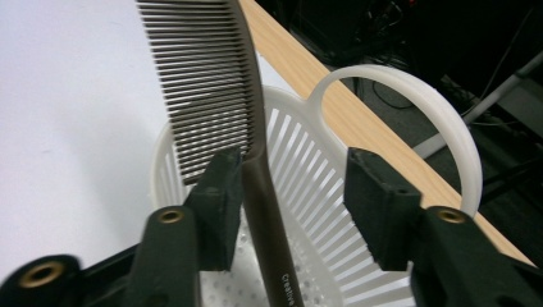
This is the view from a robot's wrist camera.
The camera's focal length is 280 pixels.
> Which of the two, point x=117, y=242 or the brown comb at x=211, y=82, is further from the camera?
Point x=117, y=242 is more distant.
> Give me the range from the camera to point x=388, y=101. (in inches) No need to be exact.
58 in from the camera.
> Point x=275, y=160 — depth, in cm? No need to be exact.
Somewhere near 18 cm.
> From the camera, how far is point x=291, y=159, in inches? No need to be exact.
About 7 in.
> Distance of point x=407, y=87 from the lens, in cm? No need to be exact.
The camera is 10 cm from point x=407, y=87.
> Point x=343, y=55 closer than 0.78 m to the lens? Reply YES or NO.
NO
